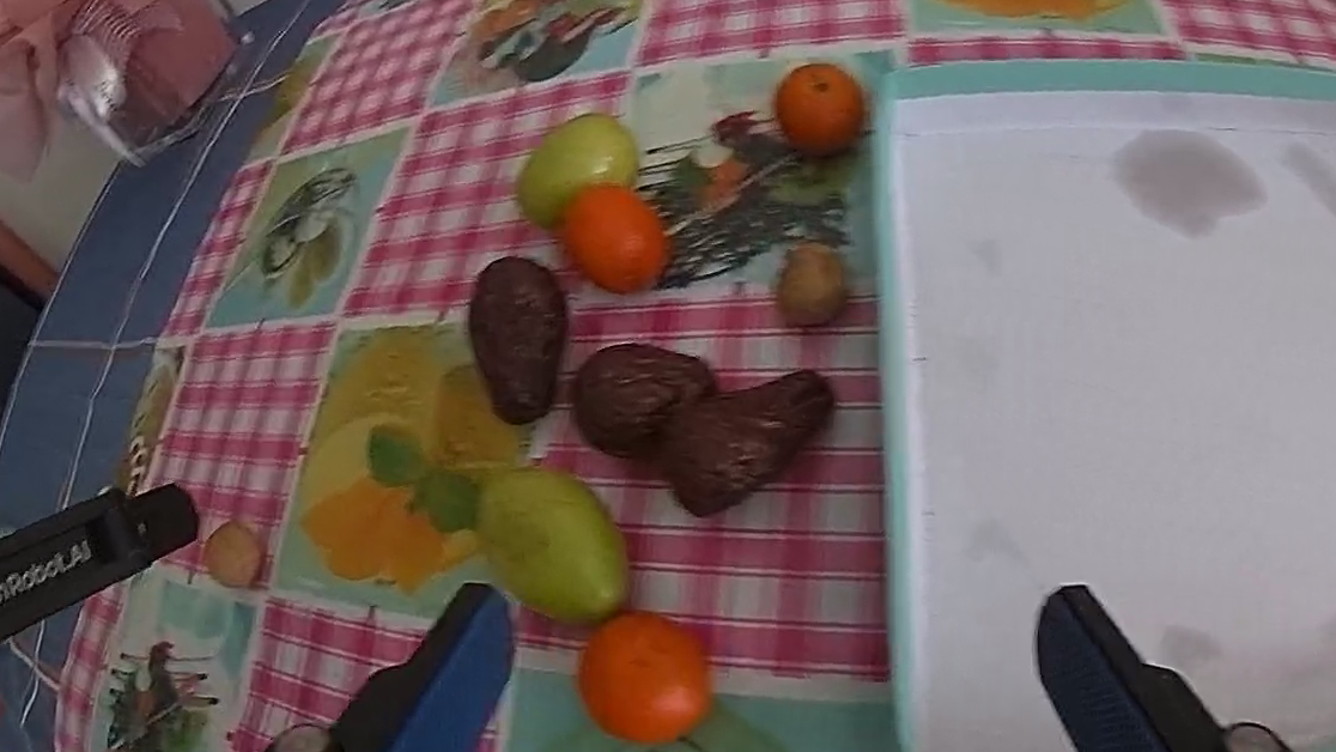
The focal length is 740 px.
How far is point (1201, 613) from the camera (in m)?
0.176
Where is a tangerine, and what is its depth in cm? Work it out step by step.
Position in the image: (615, 243)
Edge pixels: (582, 272), (649, 205)
Apparent size = sqrt((649 - 582)^2 + (272 - 205)^2) = 95 px
True size ≈ 3.2 cm
Depth = focal length * true size / apparent size = 740 * 3.2 / 95 = 24.9 cm
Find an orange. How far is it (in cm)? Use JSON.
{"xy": [642, 666], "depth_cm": 17.7}
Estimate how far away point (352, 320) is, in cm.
28.9
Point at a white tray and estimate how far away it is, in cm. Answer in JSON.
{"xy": [1248, 352], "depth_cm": 20.3}
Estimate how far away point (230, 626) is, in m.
0.237
